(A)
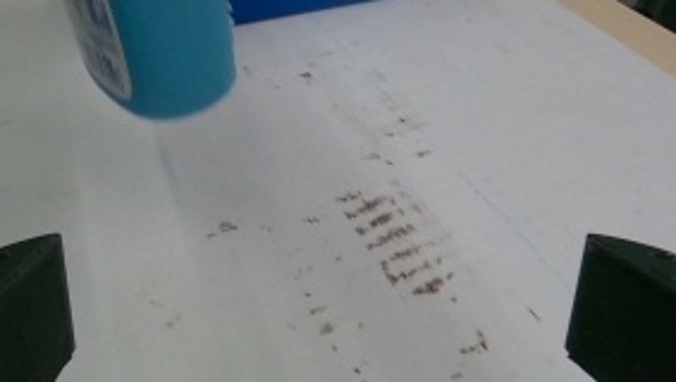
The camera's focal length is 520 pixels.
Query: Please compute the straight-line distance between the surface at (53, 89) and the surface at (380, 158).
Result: 218 millimeters
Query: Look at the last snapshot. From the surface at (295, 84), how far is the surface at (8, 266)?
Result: 295 millimeters
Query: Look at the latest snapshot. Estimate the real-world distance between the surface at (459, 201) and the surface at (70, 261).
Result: 204 millimeters
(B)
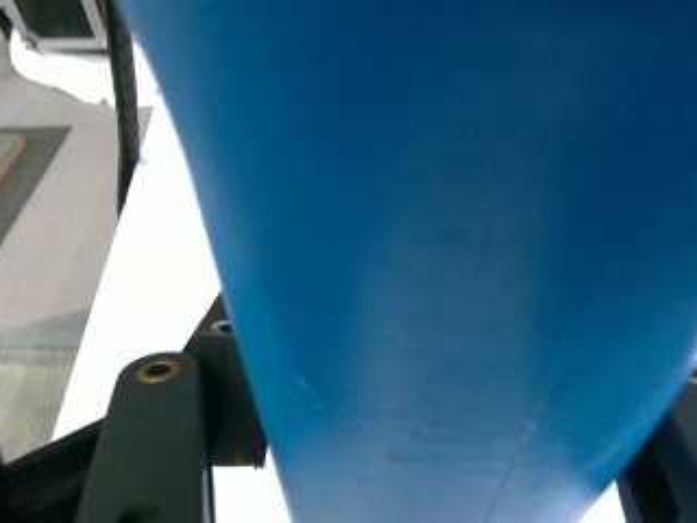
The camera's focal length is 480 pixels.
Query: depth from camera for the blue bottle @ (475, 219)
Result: 40 millimeters
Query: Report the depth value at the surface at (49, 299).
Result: 1093 millimeters
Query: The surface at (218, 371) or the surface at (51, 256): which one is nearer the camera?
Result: The surface at (218, 371)
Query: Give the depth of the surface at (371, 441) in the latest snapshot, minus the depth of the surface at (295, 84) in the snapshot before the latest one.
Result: -290 millimeters
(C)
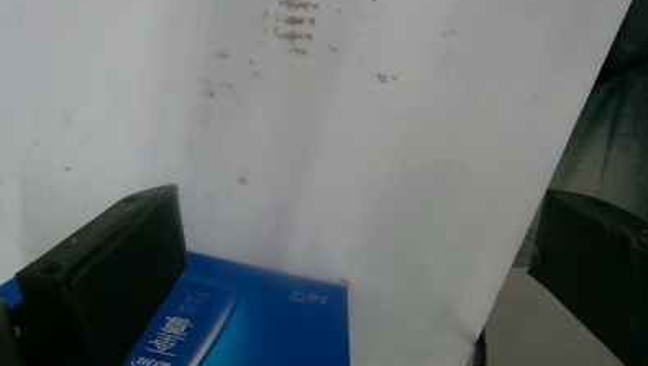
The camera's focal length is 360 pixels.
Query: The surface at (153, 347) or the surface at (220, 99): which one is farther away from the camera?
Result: The surface at (220, 99)
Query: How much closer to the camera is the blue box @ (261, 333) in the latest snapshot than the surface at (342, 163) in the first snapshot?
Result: 49 millimeters
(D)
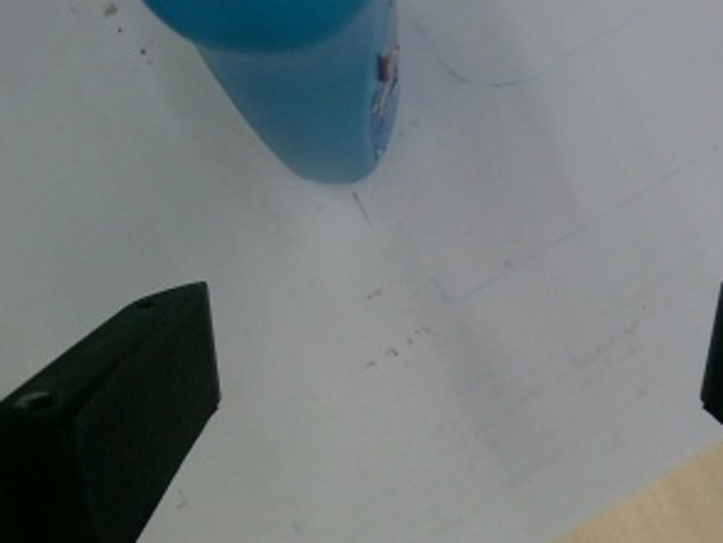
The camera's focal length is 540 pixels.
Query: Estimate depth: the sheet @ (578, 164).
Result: 241 millimeters
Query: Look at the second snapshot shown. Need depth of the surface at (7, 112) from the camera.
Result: 1666 millimeters
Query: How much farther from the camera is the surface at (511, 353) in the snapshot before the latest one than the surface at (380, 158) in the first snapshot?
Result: 882 millimeters
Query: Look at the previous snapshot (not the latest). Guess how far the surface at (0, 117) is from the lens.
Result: 297 millimeters
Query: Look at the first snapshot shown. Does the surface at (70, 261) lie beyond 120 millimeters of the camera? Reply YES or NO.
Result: YES
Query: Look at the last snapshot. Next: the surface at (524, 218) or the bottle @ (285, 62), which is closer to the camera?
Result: The bottle @ (285, 62)
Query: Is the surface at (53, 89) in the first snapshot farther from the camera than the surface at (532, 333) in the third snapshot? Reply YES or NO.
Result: NO
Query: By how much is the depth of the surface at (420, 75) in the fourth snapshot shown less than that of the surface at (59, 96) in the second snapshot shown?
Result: 1503 millimeters
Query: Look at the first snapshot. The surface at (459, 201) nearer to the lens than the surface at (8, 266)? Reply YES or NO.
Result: NO
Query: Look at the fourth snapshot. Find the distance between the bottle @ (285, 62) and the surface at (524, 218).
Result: 170 millimeters
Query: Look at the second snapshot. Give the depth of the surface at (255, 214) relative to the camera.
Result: 44 millimeters
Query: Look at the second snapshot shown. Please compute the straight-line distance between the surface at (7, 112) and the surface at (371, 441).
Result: 2085 millimeters
